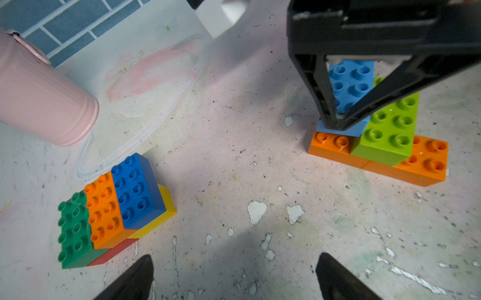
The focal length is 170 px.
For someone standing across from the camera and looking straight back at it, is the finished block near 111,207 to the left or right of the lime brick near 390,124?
right

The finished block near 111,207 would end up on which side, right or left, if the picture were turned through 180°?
right

